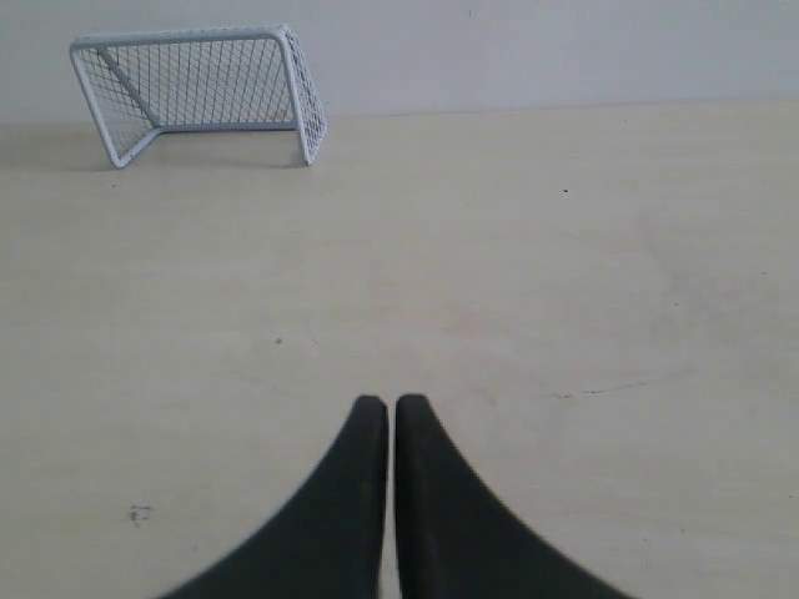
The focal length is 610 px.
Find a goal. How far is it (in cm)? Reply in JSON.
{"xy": [242, 77], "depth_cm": 64.9}
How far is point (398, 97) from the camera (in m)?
0.670
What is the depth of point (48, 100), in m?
0.722
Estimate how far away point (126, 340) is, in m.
0.409
